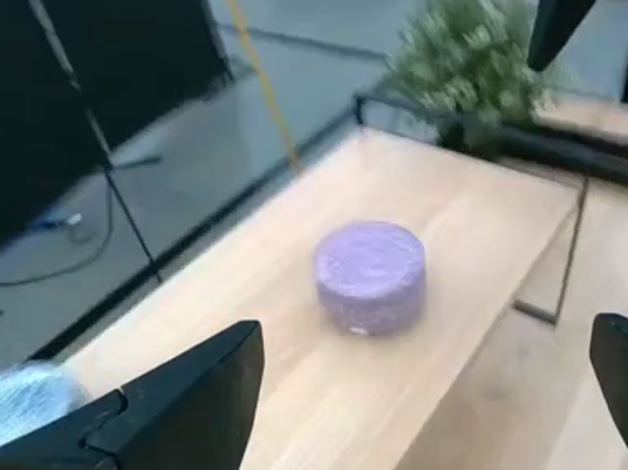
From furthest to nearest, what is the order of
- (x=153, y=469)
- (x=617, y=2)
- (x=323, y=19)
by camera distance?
(x=323, y=19) → (x=617, y=2) → (x=153, y=469)

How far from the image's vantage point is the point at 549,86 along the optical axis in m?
0.501

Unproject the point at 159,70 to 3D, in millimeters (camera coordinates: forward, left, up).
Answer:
(2599, 707, 769)

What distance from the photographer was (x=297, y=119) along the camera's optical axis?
2.562m

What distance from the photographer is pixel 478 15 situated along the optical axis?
1.603 ft

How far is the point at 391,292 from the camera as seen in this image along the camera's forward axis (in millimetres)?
276

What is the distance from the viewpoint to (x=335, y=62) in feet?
9.800

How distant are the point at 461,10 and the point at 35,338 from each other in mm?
1687

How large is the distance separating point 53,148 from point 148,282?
783 mm

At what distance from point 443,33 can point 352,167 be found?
0.613ft

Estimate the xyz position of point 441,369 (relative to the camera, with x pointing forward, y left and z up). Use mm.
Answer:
(277, -68, -71)

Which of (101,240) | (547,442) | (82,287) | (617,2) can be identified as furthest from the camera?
(101,240)

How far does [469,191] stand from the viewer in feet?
1.259

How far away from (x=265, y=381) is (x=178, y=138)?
245.2cm

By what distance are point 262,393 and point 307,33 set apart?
10.791ft

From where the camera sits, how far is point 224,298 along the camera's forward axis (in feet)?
1.128

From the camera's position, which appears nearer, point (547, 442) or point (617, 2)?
point (547, 442)

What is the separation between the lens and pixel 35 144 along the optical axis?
217.0 cm

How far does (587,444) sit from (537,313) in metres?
0.125

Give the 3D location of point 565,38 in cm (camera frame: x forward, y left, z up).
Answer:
(26.3, -13.0, 10.1)

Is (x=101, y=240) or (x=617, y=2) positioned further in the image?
(x=101, y=240)

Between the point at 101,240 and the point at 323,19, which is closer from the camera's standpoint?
the point at 101,240

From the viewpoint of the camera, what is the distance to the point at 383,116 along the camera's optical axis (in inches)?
19.62
